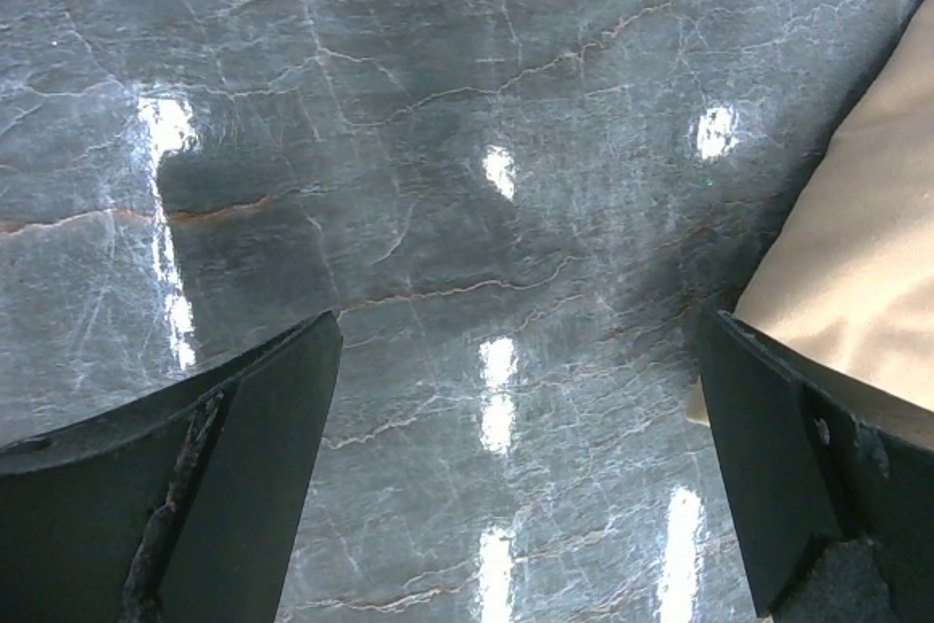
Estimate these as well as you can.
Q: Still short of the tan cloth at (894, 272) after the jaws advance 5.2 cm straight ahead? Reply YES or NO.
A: NO.
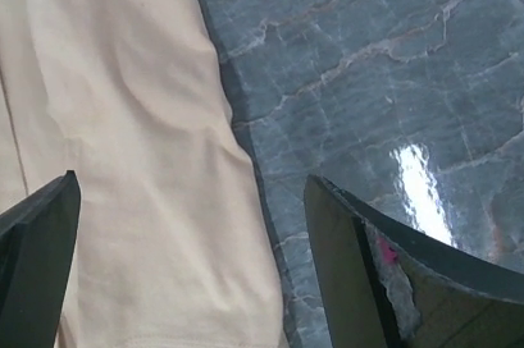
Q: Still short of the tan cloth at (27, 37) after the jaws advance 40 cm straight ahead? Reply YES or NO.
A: NO.
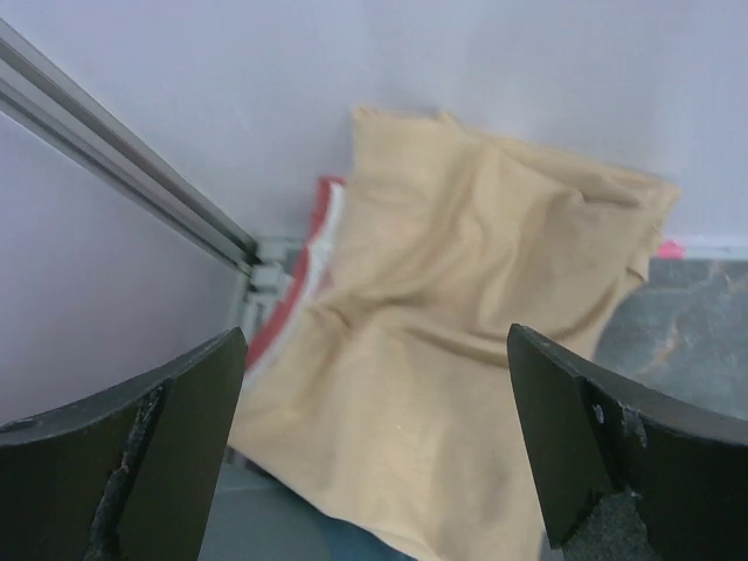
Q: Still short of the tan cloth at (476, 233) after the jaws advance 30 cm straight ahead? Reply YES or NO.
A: NO.
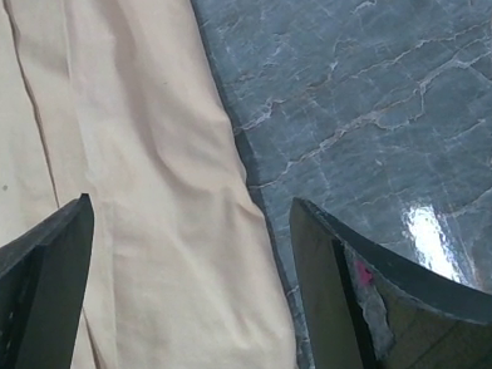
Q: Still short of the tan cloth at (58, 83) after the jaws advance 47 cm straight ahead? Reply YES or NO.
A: NO.
